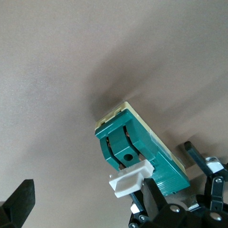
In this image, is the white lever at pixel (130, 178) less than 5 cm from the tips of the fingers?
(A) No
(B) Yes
B
